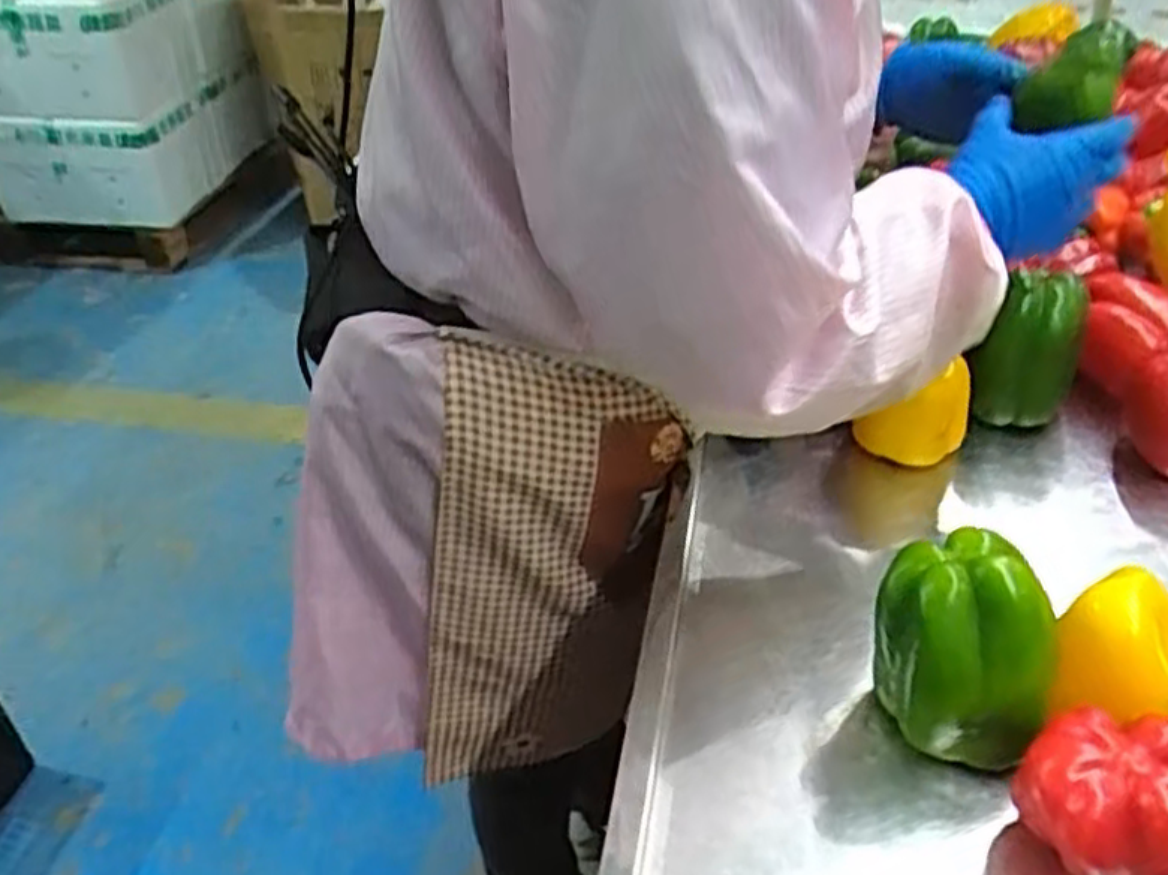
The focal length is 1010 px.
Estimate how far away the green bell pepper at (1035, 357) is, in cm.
84.1
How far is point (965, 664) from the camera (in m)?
0.53
